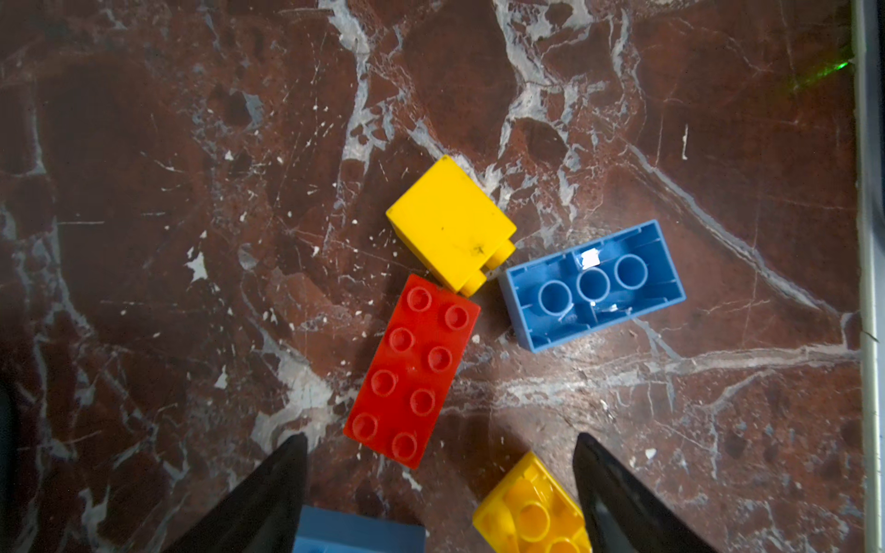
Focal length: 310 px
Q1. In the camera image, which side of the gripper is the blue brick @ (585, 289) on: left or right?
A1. right

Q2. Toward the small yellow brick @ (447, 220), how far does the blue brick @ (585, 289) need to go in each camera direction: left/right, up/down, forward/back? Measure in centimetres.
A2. left 5.8 cm; up 2.5 cm; back 1.3 cm

